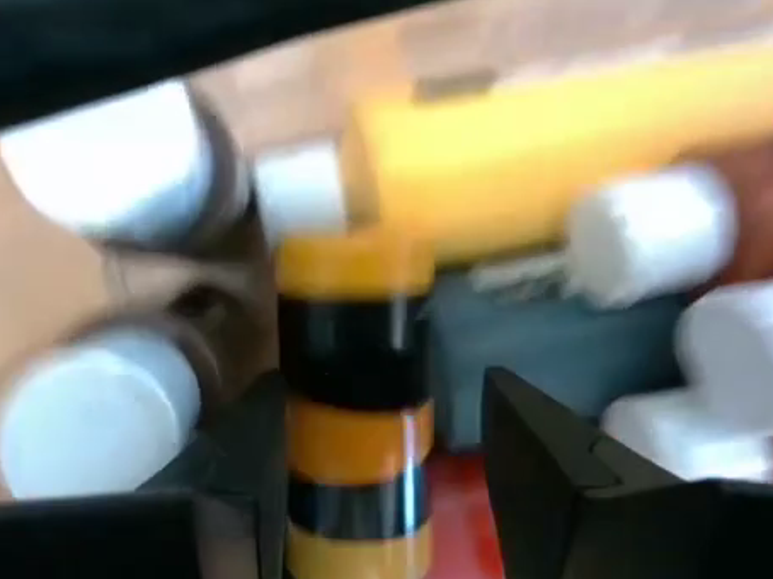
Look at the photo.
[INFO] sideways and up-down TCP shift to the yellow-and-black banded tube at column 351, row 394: Left by 6 mm and up by 6 mm
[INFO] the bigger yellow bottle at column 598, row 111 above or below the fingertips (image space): Above
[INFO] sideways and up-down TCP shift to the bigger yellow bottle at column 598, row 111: Right by 48 mm and up by 54 mm
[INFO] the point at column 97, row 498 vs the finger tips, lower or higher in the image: Lower
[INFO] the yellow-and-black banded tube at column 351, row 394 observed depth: 101 mm
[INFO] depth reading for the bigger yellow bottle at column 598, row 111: 118 mm
